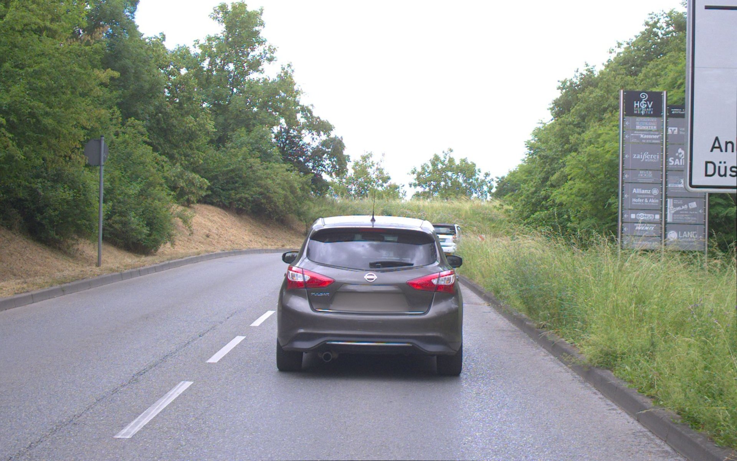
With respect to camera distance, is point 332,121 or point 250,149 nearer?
point 250,149

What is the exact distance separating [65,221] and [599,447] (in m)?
23.6

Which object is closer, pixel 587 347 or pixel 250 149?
pixel 587 347

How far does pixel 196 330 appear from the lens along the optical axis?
670 inches

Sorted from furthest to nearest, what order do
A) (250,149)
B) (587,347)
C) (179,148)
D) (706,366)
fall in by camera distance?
(250,149)
(179,148)
(587,347)
(706,366)

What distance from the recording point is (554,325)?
16521mm

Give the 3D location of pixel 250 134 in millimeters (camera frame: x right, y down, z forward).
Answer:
(-5506, -4346, 62928)

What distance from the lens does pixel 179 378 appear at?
12074 millimetres

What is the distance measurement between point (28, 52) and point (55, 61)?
1.07 m

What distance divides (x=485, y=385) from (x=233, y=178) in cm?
4787

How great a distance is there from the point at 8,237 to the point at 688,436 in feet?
72.3

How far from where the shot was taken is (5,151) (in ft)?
73.3

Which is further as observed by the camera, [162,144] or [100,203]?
[162,144]

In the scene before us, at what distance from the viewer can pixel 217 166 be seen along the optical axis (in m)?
59.5

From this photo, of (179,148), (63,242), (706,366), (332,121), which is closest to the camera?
(706,366)

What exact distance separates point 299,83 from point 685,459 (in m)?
59.4

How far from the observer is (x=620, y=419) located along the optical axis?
10.2m

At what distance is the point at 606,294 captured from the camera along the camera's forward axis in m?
15.6

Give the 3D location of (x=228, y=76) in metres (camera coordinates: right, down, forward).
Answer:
(-6.86, -7.39, 65.42)

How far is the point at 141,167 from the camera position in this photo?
128 feet

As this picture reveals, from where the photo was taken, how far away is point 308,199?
6302 centimetres

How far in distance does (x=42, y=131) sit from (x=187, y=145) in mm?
26837

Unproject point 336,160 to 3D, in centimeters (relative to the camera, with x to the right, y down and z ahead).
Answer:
(-164, -353, 7168)
